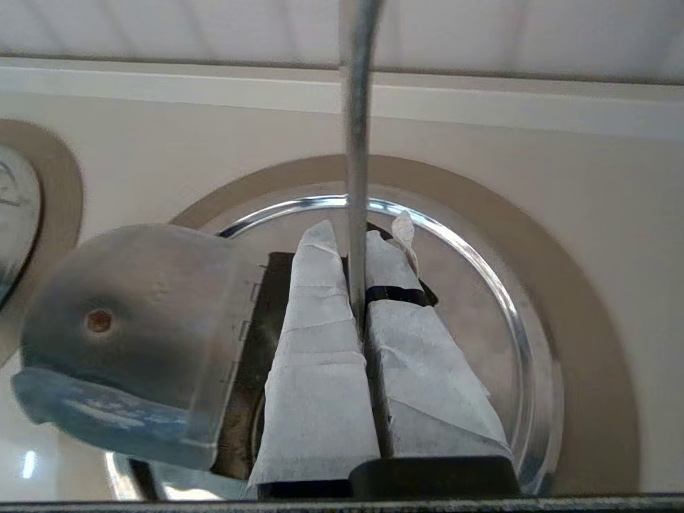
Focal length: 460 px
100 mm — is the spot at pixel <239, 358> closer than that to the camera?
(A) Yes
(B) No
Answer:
(B) No
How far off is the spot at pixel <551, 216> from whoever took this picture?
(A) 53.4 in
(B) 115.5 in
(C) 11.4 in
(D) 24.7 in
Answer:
(C) 11.4 in
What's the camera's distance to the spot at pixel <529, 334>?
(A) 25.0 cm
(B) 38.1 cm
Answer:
(A) 25.0 cm
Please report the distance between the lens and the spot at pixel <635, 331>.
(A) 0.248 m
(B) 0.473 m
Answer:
(A) 0.248 m
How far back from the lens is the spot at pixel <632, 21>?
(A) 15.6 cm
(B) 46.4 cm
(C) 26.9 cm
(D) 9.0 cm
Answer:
(C) 26.9 cm
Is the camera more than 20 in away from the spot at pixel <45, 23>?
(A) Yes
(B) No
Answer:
(B) No
